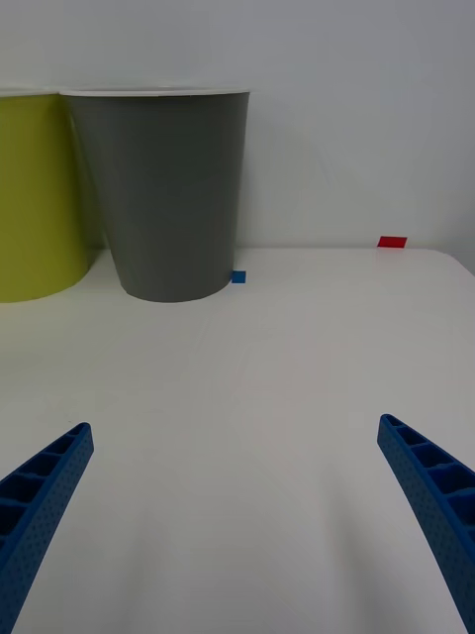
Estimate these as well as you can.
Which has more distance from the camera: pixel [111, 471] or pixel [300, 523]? pixel [111, 471]
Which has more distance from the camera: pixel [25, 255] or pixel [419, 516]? pixel [25, 255]
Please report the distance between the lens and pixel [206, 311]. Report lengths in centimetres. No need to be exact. 48
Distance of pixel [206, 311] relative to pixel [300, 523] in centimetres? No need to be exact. 28
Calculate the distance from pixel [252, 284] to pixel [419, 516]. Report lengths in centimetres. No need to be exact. 43
